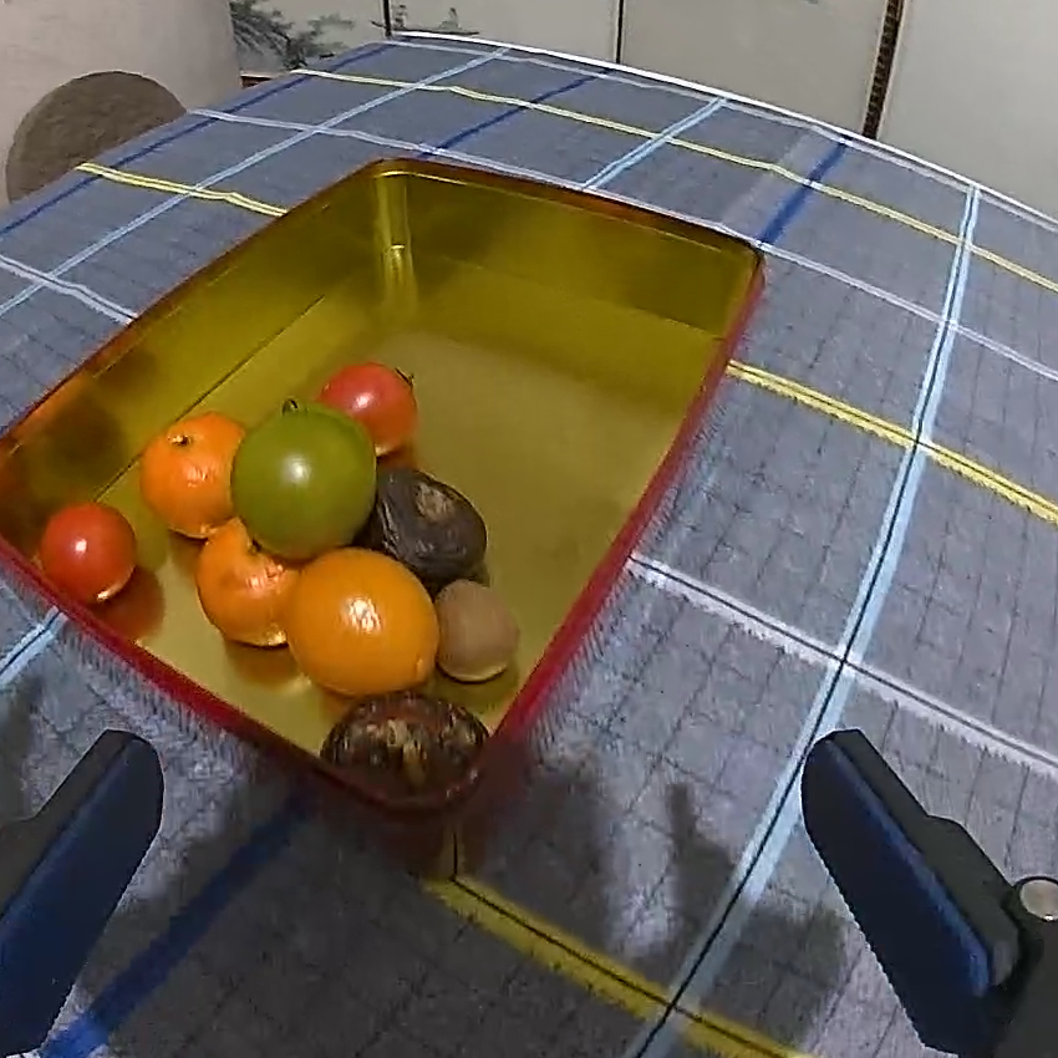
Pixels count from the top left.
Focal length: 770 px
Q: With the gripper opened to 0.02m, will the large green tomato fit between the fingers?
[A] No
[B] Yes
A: A
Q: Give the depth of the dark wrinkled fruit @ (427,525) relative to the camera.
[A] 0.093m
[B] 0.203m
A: B
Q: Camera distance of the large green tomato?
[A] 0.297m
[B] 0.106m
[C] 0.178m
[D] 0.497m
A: C
